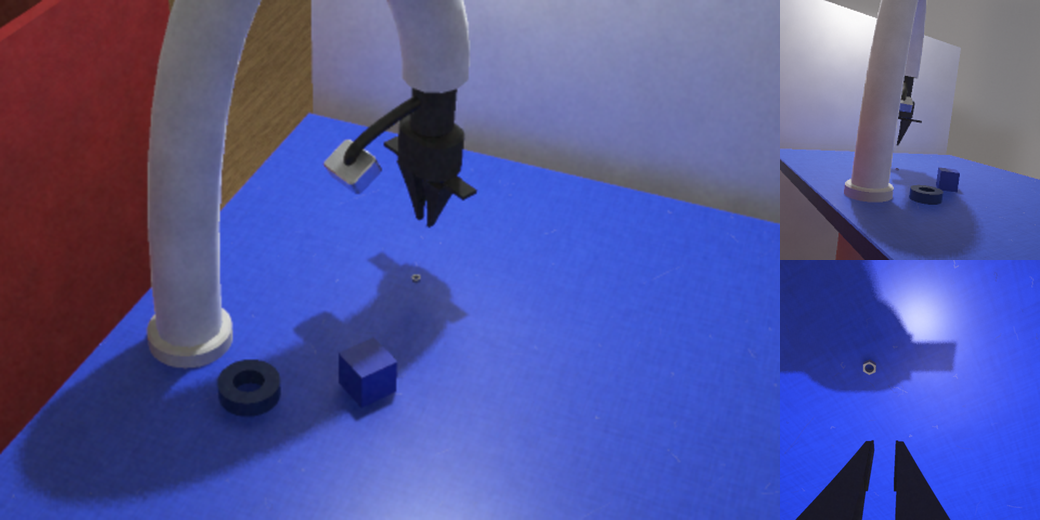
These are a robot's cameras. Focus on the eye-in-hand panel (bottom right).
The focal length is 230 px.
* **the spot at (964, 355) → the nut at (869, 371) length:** 75 mm
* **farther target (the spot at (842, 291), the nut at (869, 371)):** The nut at (869, 371)
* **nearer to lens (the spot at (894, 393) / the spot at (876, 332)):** The spot at (876, 332)
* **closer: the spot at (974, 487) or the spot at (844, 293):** The spot at (844, 293)
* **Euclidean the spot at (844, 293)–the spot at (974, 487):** 235 mm
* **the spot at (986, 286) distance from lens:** 157 mm
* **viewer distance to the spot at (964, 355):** 181 mm
